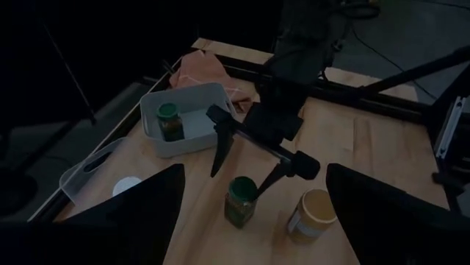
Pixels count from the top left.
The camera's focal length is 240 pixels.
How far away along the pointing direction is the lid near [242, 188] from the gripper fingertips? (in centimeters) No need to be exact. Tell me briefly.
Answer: Looking down the gripper's axis, the fingertips are behind the lid near [242, 188] by 23cm.
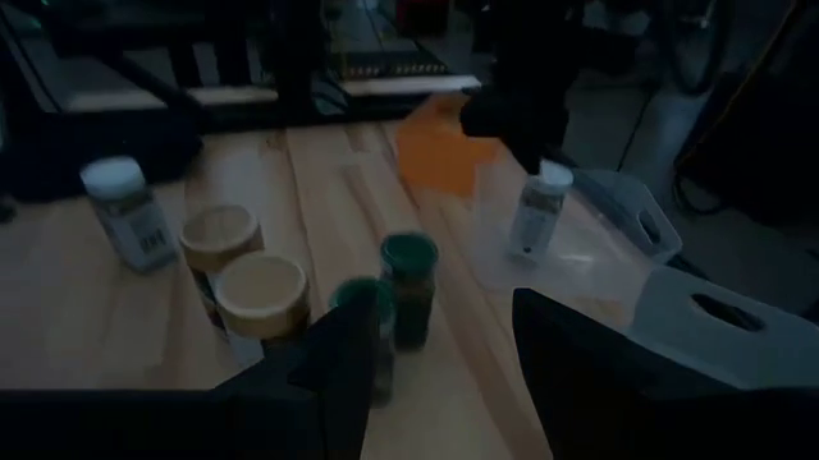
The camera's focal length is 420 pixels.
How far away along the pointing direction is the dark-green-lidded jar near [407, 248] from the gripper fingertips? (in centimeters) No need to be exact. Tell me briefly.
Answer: Looking down the gripper's axis, the fingertips are behind the dark-green-lidded jar near [407, 248] by 20cm.
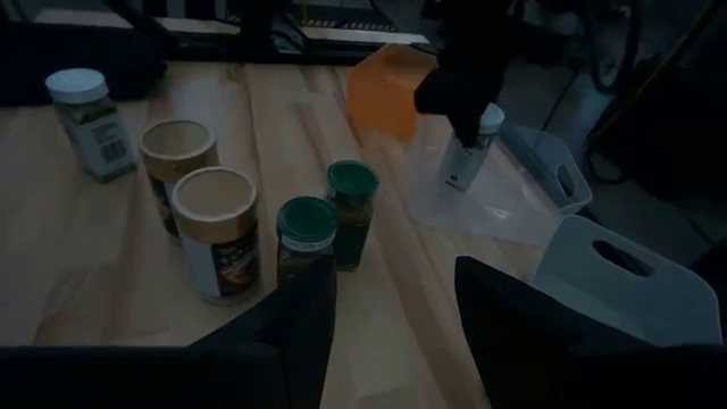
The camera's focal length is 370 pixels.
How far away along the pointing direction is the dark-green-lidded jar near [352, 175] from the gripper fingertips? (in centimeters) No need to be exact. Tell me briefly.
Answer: Looking down the gripper's axis, the fingertips are behind the dark-green-lidded jar near [352, 175] by 21cm.
